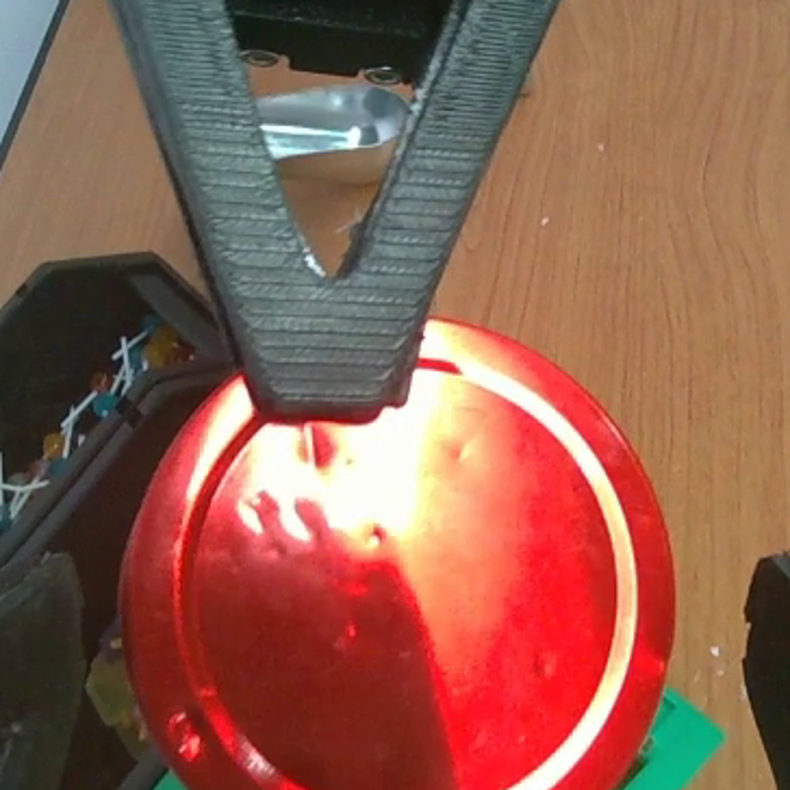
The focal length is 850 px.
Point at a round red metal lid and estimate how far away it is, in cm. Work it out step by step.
Location: (400, 615)
Opposite edges: (124, 571), (669, 571)
Size in pixels = 669 - 124 = 545 px
Physical size ≈ 6.0 cm
Distance = focal length * physical size / size in pixels = 850 * 6.0 / 545 = 9.4 cm
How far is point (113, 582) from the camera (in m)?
0.382
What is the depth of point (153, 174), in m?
0.559
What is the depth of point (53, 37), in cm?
73.2
